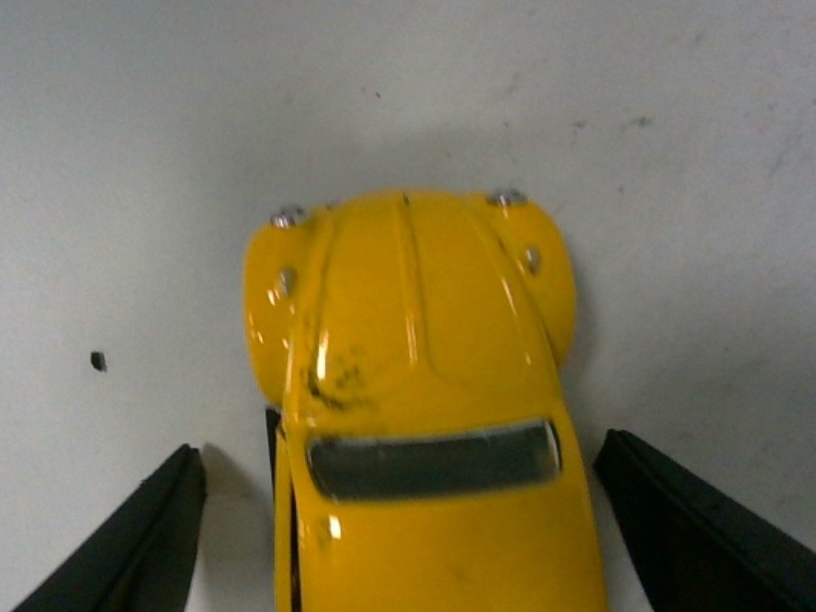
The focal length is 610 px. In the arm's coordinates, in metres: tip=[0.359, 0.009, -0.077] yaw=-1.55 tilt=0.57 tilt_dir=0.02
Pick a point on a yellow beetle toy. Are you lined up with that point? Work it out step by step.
Yellow beetle toy: at (427, 433)
Where the gripper would land: (373, 454)
Gap right in the image ~ 0.005 m
Gap up in the image ~ 0.007 m
Image right, in the arm's axes = (cos(yaw), sin(yaw)) = (cos(-1.55), sin(-1.55)) = (0.021, -1.000)
Image up, in the arm's axes = (-sin(yaw), cos(yaw)) = (1.000, 0.021)
Move = gap right * image right + gap up * image up = 0.005 * (0.021, -1.000) + 0.007 * (1.000, 0.021) = (0.007, -0.005) m
Target = tip + move = (0.359, 0.009) + (0.007, -0.005) = (0.366, 0.004) m
Distance to move = sqrt(0.007**2 + (-0.005)**2) = 0.009 m
Lined up (within 0.02 m)? 0.009 < 0.02, so yes
